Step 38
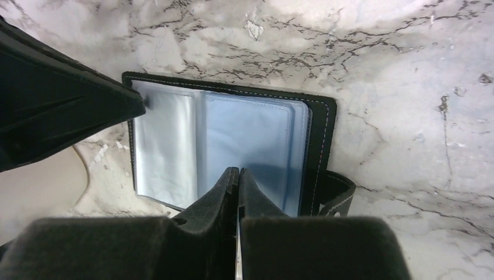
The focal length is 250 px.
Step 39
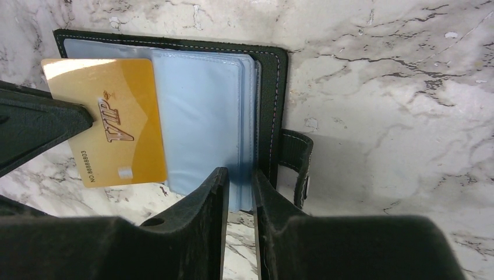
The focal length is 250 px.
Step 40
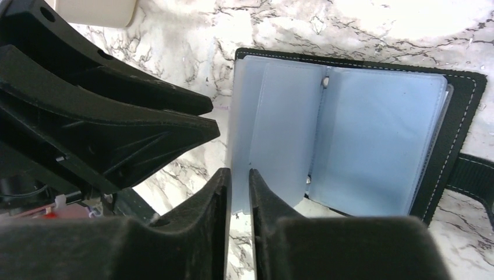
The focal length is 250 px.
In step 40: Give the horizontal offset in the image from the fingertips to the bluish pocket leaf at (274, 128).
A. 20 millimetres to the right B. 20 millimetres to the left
A. 20 millimetres to the right
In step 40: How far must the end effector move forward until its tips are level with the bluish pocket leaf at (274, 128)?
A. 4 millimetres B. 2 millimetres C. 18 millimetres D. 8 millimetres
C. 18 millimetres
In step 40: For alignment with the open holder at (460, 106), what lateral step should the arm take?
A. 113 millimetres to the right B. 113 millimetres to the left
A. 113 millimetres to the right
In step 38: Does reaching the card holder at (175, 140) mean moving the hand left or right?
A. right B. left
B. left
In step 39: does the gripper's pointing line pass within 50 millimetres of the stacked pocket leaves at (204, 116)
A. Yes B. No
A. Yes
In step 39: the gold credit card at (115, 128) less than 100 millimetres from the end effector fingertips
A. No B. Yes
B. Yes
